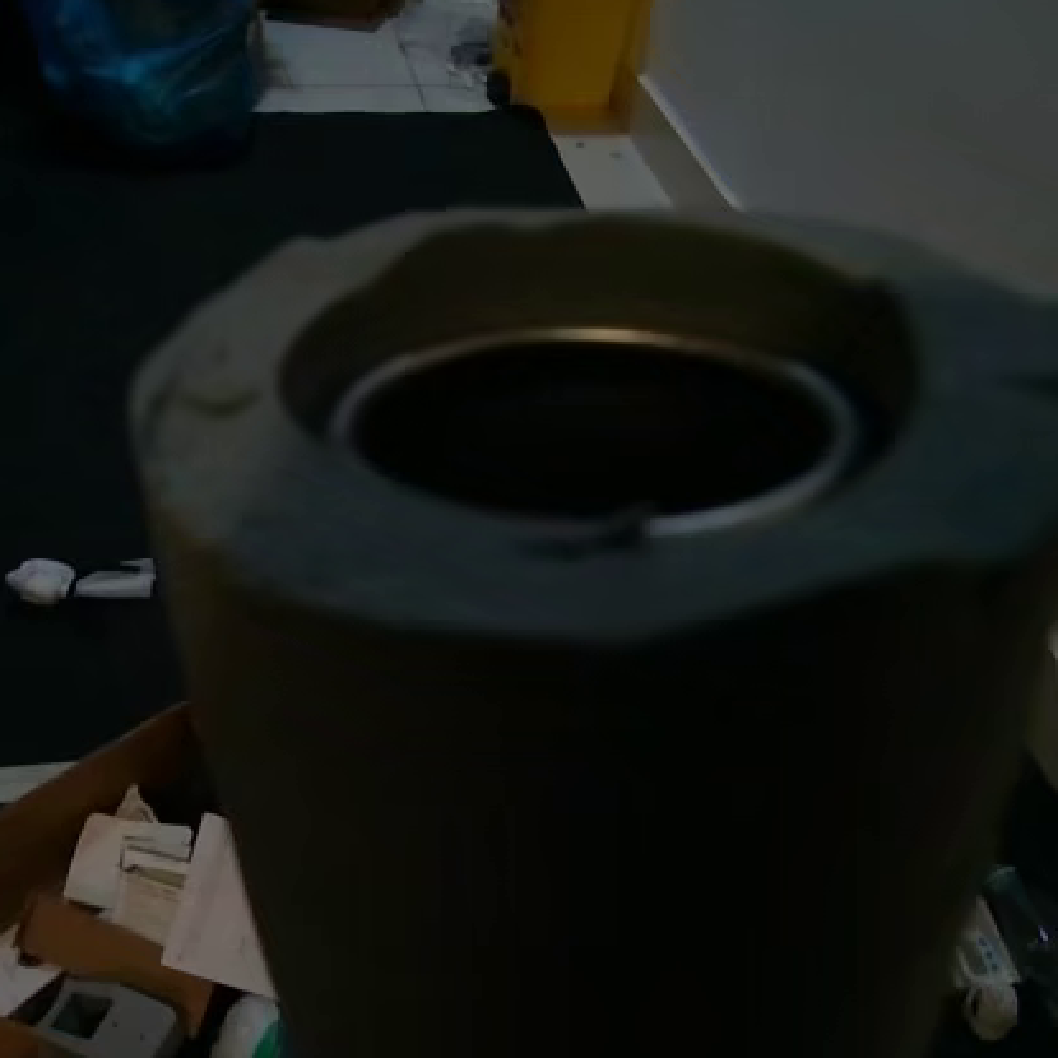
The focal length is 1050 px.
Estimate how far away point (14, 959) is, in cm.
58.5
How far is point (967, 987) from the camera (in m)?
0.68
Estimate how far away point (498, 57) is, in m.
1.54
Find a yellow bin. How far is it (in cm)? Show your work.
Location: (572, 19)
Edges: (498, 31), (640, 48)
Apparent span = √((640 − 498)² + (48 − 31)²) = 143 px
Physical span ≈ 20.2 cm
Depth = focal length × physical span ÷ apparent span = 1050 × 20.2 ÷ 143 = 148.3 cm
